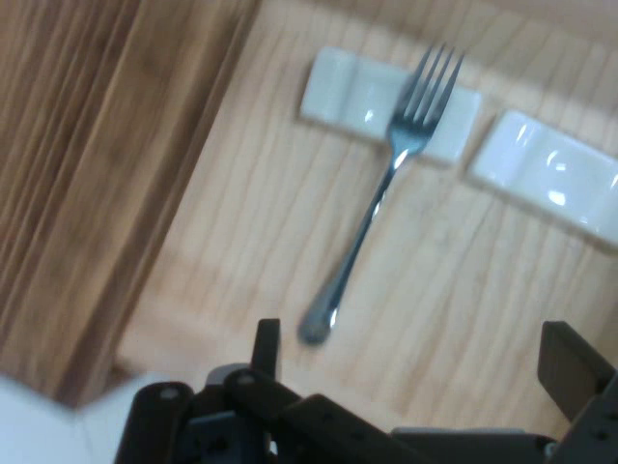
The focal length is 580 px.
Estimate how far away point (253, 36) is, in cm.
39.4
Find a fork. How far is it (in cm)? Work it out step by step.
Position in the image: (419, 108)
Edges: (312, 344), (429, 86)
Apparent size = √((429 − 312)² + (344 − 86)²) = 283 px
Physical size ≈ 18.3 cm
Depth = focal length × physical size ÷ apparent size = 580 × 18.3 ÷ 283 = 37.5 cm
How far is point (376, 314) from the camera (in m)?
0.39
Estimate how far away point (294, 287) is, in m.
0.40
